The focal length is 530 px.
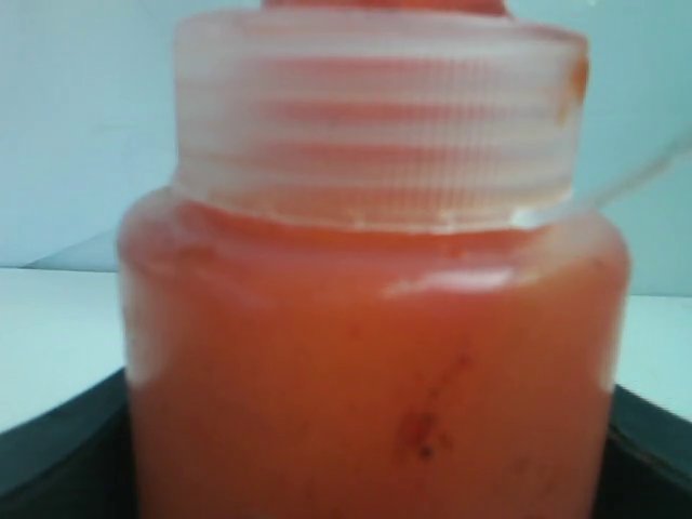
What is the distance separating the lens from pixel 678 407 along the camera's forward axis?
0.35 meters

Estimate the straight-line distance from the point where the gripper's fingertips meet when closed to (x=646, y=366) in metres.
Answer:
0.35

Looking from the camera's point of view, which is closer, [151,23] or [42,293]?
[151,23]

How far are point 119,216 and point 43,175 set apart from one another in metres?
0.08

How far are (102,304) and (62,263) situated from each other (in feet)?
0.33

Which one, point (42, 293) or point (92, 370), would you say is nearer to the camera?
point (92, 370)

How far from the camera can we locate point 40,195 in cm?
52.3

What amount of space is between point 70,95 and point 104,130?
39 mm

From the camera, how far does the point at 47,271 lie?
1.825 feet

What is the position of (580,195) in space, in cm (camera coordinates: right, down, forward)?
(19.4, -3.5, 44.4)

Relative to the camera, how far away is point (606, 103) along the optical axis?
1.333ft

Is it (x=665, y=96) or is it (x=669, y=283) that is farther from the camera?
(x=669, y=283)

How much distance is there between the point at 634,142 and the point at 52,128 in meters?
0.49

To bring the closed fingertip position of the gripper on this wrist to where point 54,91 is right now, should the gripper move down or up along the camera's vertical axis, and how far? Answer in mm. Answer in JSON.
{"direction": "up", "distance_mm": 161}

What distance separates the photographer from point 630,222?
0.45m

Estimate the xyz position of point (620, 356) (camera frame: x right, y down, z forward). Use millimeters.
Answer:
(204, 89, 400)

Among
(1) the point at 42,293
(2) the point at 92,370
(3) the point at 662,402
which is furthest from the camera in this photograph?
(1) the point at 42,293

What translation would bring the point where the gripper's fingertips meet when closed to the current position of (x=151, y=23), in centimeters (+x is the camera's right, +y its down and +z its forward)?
(-15.5, -20.3, 30.7)

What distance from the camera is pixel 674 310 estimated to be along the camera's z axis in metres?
0.46

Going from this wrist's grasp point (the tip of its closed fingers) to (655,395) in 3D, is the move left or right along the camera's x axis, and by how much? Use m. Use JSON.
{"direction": "right", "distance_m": 0.209}

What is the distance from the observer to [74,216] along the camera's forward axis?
0.53 meters

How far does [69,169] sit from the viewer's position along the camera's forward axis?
50.4 centimetres

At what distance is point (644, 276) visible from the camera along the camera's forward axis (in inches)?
18.37

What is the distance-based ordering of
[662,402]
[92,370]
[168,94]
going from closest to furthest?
1. [662,402]
2. [92,370]
3. [168,94]

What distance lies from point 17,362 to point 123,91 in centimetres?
23.5

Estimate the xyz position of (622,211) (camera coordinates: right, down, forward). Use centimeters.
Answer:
(22.9, -2.1, 44.5)

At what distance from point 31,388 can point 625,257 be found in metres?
0.47
